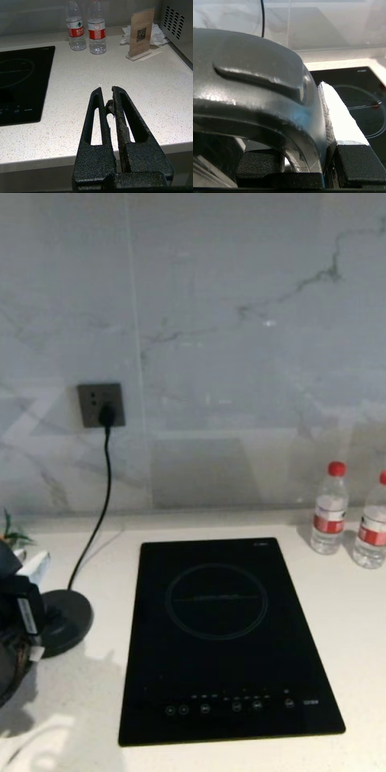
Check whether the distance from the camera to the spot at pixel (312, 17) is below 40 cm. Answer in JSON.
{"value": false}

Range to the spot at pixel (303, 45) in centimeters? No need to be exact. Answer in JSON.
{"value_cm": 60}

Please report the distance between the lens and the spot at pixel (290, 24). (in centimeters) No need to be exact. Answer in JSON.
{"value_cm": 54}

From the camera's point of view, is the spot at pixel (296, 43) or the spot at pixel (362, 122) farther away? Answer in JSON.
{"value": "spot at pixel (296, 43)"}

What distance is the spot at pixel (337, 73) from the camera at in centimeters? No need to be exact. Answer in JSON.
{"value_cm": 59}

